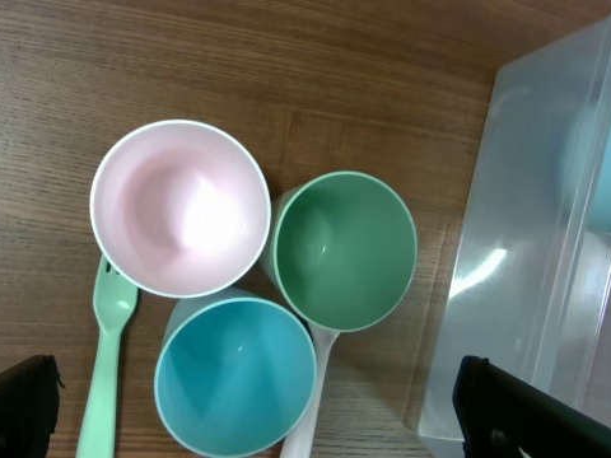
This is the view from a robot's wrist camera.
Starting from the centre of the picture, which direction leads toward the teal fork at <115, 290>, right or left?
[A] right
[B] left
[B]
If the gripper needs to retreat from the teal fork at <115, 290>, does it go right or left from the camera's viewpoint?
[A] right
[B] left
[A]
